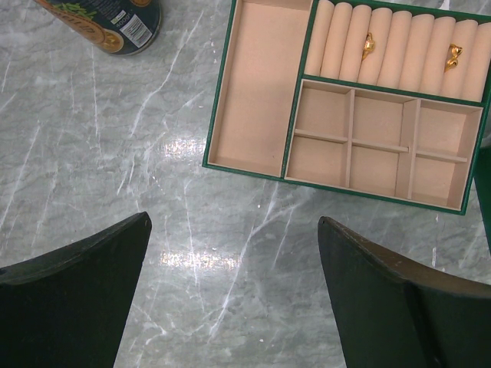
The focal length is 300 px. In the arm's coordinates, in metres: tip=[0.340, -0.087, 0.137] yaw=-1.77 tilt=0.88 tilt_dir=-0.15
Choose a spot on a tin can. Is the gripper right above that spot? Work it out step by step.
Tin can: pixel (121, 27)
Spot straight below the gripper: (247, 205)
Gap right in the picture ≈ -0.097 m
Gap up in the picture ≈ 0.141 m
Picture right, in the arm's axes = (cos(yaw), sin(yaw)) = (cos(-1.77), sin(-1.77)) = (-0.198, -0.980)
Picture up, in the arm's axes = (-sin(yaw), cos(yaw)) = (0.980, -0.198)
Move = gap right × picture right + gap up × picture up = -0.097 × (-0.198, -0.980) + 0.141 × (0.980, -0.198) = (0.157, 0.067) m
Goal = tip + move = (0.340, -0.087) + (0.157, 0.067) = (0.497, -0.020) m
Distance to move = √(0.157² + 0.067²) = 0.171 m
Lined up (within 0.02 m)? 0.171 ≥ 0.02, so no
